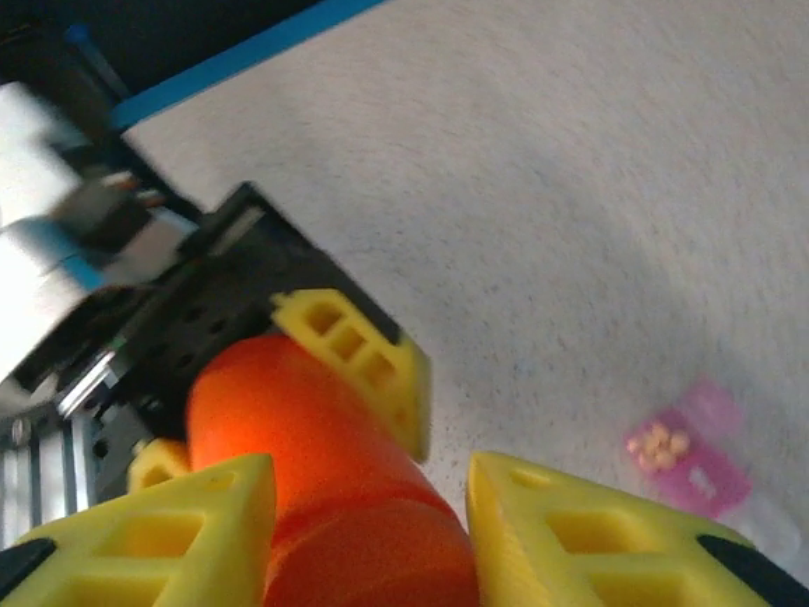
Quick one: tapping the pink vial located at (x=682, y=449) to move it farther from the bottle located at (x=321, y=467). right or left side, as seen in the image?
left
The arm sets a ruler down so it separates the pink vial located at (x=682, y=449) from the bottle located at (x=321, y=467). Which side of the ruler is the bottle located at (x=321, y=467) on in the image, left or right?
left
